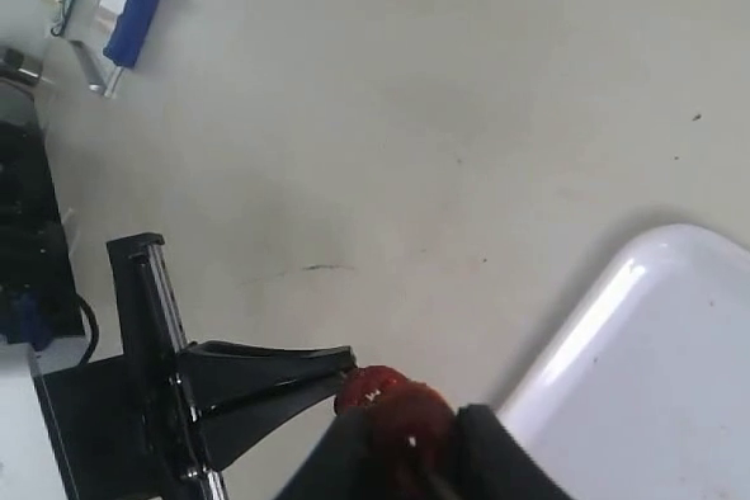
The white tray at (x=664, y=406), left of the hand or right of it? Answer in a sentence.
Compared with the jaws, the white tray at (x=664, y=406) is off to the right.
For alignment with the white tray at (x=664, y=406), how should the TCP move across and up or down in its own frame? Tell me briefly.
Shift 0.107 m to the right and 0.066 m down.
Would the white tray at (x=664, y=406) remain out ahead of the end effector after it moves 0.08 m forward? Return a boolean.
true
